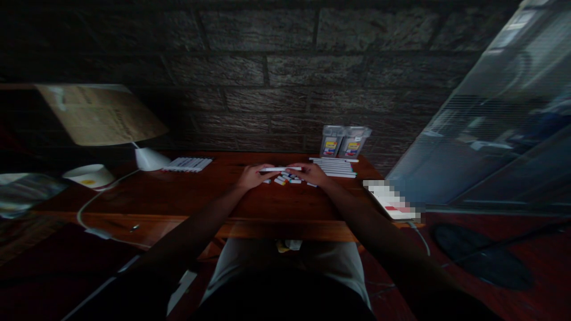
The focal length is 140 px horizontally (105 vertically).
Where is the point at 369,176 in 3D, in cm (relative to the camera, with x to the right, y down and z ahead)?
(28.0, 6.5, 49.1)

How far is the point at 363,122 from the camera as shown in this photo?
0.548m

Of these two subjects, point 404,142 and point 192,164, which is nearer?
point 192,164

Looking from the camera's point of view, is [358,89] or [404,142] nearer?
[358,89]

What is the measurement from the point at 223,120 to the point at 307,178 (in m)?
0.452

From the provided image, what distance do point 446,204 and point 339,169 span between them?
120.3 cm

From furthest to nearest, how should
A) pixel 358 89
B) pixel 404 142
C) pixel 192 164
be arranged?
pixel 404 142 > pixel 192 164 > pixel 358 89

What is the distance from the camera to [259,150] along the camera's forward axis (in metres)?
0.665

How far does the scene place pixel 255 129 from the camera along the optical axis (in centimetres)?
59.2

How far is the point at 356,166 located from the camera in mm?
531

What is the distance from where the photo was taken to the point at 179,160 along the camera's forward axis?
54.5 centimetres

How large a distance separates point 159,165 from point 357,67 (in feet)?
2.580

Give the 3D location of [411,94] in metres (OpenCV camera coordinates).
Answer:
(0.408, -0.299, 0.474)

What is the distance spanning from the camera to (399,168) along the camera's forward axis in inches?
50.17

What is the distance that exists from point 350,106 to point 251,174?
0.464 m

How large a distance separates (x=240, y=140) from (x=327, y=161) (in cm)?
39.3

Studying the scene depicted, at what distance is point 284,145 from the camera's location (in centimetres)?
63.5

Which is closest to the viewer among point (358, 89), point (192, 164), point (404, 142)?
point (358, 89)

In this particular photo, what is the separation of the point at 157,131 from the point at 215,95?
0.243 m

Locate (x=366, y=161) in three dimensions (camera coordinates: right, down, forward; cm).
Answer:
(32.0, -0.2, 57.9)

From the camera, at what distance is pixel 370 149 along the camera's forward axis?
2.086ft

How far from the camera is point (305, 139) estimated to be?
0.611 m
